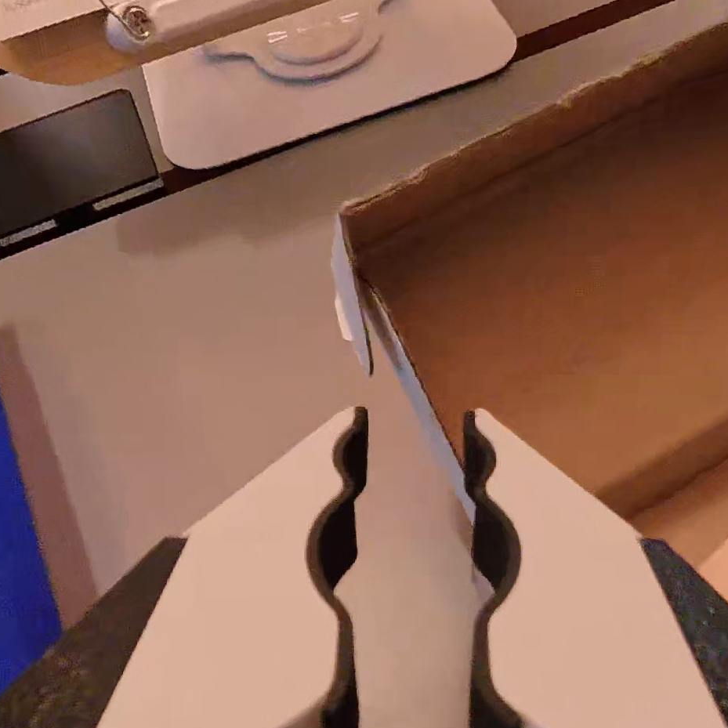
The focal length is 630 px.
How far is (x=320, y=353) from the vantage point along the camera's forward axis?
0.323m

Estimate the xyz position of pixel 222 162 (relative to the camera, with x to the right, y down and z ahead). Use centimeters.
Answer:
(-8.0, -11.3, 41.2)

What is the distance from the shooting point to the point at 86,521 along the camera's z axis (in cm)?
29.3

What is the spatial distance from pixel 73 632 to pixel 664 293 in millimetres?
191

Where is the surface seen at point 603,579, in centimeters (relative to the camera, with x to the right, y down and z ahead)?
(3.4, 3.0, 8.1)

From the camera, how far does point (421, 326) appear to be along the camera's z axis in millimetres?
190

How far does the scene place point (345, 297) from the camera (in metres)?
0.170

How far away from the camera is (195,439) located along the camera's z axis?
30.8 cm

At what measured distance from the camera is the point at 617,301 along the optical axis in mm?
200

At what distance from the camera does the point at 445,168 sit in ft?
0.517

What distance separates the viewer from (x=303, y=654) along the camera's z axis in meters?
0.072

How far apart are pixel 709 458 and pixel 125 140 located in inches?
15.40

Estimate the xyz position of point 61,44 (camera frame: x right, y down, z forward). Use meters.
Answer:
(-0.126, -0.131, 0.314)

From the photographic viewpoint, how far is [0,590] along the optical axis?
0.761ft
